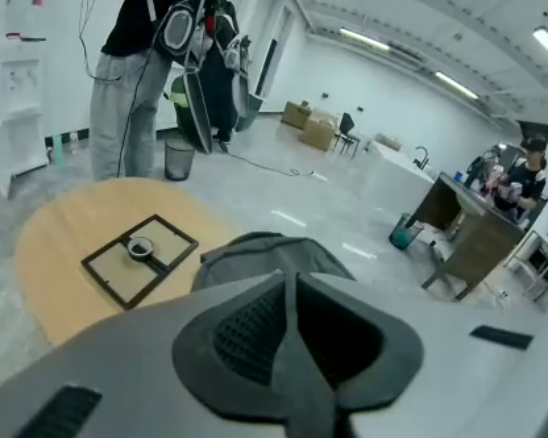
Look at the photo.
1. Along the viewing direction, how far away is point (x=414, y=197)?
A) 0.99 metres
B) 1.89 metres
C) 0.27 metres
D) 0.51 metres
B
2. Along the viewing direction, how far away is point (x=311, y=188)?
A) 1.92 metres
B) 1.02 metres
C) 6.84 metres
D) 3.62 metres
A
3. Along the viewing direction, how far away is point (x=455, y=117)?
A) 0.36 metres
B) 1.64 metres
C) 0.77 metres
D) 3.48 metres
D
4. Along the viewing direction, how far away is point (x=187, y=23)?
A) 0.71 metres
B) 0.49 metres
B
5. Along the viewing direction, how far away is point (x=304, y=74)?
A) 4.30 metres
B) 2.35 metres
C) 7.87 metres
D) 1.29 metres
A
6. Along the viewing direction, how far away is point (x=157, y=57)?
A) 0.59 metres
B) 0.29 metres
A
